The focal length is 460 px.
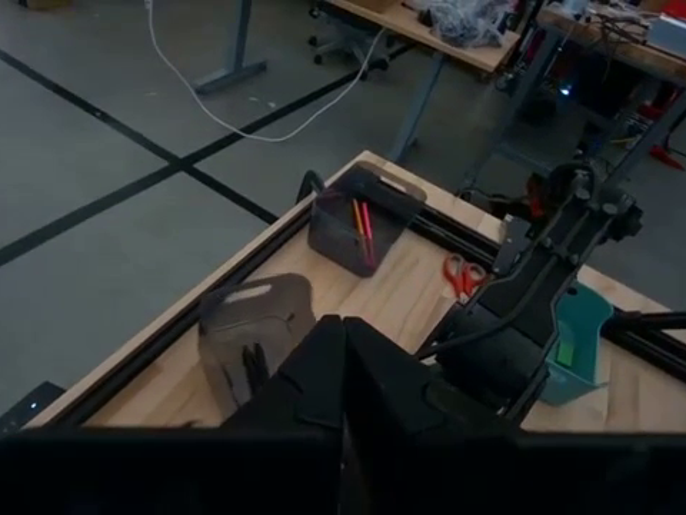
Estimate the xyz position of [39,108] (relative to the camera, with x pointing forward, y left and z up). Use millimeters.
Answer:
(2166, 1502, 739)

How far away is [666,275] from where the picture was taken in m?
2.697

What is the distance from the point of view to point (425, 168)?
274.6 centimetres

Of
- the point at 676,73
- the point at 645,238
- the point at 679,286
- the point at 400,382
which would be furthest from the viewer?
the point at 645,238

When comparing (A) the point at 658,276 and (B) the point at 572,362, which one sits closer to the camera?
(B) the point at 572,362

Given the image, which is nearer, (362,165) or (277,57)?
(362,165)

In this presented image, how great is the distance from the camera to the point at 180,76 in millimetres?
2775

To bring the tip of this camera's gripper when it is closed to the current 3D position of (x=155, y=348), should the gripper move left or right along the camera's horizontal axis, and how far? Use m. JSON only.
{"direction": "left", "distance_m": 0.222}

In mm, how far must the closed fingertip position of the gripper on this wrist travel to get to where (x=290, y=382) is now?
40

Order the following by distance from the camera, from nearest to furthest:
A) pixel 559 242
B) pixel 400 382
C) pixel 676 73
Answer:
pixel 400 382, pixel 559 242, pixel 676 73

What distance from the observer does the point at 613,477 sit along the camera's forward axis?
0.037 metres

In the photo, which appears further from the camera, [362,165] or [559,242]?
[362,165]

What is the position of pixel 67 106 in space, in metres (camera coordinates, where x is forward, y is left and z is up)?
(2.239, 1.398, 0.767)

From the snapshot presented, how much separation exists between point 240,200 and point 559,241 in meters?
1.832

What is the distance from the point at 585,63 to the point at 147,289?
254.1 centimetres

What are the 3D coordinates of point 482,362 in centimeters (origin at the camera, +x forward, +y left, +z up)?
(32.6, -9.5, -7.3)

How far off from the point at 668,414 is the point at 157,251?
159.4 cm

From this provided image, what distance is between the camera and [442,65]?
7.776 ft

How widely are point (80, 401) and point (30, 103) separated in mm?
2327

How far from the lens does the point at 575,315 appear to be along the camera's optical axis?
76.7 cm

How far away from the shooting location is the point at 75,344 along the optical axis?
137.1 centimetres

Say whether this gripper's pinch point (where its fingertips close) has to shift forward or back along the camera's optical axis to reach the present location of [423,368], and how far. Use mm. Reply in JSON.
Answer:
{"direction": "back", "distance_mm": 31}

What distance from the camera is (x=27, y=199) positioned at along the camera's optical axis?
1.727 metres

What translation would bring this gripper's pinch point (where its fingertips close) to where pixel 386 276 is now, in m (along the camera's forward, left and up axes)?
(0.643, -0.067, -0.011)

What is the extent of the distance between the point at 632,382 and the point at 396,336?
0.383m

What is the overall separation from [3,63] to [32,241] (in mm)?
1419

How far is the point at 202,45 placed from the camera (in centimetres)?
317.1
